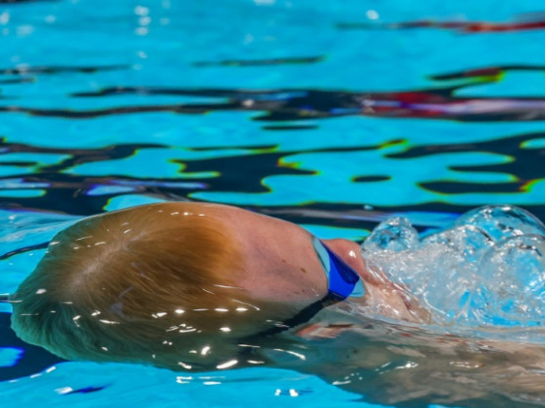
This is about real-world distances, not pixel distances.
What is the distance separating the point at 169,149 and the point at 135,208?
353cm

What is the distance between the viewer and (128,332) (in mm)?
4321

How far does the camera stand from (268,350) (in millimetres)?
4488

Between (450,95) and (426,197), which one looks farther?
(450,95)

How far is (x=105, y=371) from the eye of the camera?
450 centimetres

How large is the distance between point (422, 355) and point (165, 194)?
2744 millimetres

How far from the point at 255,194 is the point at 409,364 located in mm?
2893

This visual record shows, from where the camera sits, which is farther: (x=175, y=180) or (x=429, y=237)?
(x=175, y=180)

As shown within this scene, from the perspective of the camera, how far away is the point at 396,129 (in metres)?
8.63

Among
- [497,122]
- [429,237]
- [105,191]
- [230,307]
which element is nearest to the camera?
[230,307]

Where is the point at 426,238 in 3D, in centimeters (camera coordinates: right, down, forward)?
(43, 10, 598)

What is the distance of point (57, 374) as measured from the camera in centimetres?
453

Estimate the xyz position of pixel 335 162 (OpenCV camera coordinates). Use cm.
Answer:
(23, -15, 793)

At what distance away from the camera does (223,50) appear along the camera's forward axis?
36.5ft

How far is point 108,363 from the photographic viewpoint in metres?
4.49

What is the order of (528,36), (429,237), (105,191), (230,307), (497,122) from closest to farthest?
(230,307) < (429,237) < (105,191) < (497,122) < (528,36)

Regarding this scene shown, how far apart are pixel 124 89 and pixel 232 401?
5.54 metres

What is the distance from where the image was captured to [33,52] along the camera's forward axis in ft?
36.8

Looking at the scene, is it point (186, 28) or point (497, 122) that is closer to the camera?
point (497, 122)

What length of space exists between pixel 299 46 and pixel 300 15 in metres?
1.30

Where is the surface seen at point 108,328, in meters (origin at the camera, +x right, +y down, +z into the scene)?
(-0.33, 0.25, 4.31)

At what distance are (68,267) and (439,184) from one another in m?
3.18

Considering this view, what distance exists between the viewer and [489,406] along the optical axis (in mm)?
4129
